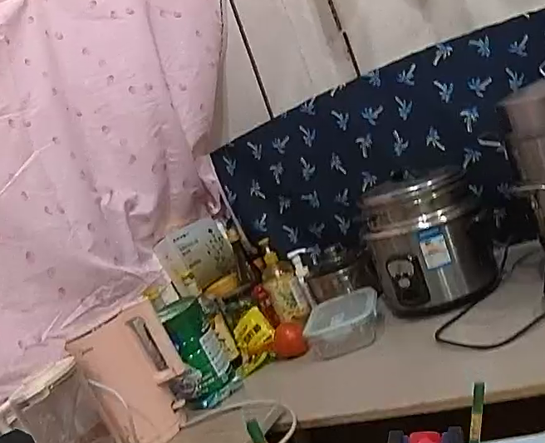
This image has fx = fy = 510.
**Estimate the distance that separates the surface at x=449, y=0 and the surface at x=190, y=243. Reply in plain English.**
Close to 90.1 centimeters.

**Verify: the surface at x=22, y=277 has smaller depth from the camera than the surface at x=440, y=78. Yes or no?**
yes

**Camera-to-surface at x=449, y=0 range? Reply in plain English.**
116.1 centimeters, roughly.

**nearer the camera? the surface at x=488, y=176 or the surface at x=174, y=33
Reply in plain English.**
The surface at x=488, y=176 is nearer.

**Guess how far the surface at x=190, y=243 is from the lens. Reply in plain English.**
137.0 centimeters from the camera.

